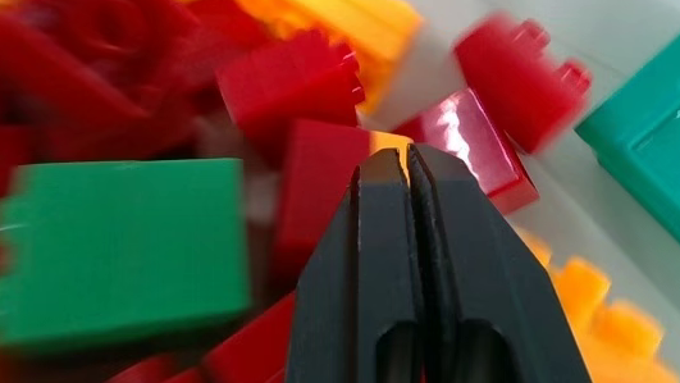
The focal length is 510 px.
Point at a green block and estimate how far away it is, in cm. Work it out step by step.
Pixel: (128, 250)
Edges: (113, 161), (121, 342)
Apparent size = sqrt((121 - 113)^2 + (342 - 161)^2) = 181 px
True size: about 3.5 cm
Depth = focal length * true size / apparent size = 510 * 3.5 / 181 = 9.9 cm
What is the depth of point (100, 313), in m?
0.087
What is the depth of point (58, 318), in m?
0.086
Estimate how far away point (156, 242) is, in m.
0.096
